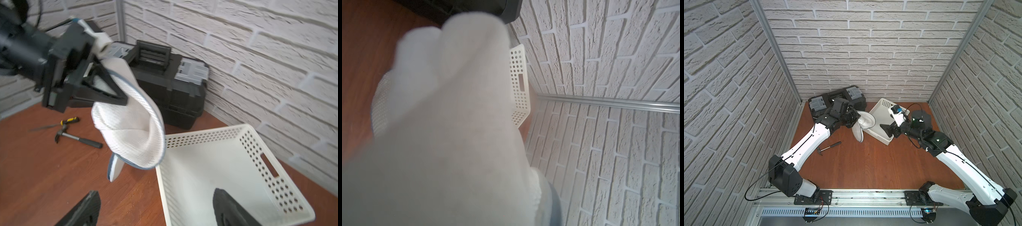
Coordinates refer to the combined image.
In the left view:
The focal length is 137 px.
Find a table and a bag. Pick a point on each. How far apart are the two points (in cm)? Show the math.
Table: pixel (32, 169), depth ≈ 40.2 cm
Bag: pixel (131, 129), depth ≈ 22.3 cm
Gap across the image ≈ 34.6 cm
Depth gap = 40.2 - 22.3 = 17.9 cm
Distance = √(gap across the image² + depth gap²) = √(34.6² + 17.9²) = 39.0 cm
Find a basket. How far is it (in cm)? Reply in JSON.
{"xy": [201, 132], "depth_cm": 43.4}
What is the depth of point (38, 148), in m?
0.442
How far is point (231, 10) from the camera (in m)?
0.410
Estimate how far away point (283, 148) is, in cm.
49.1
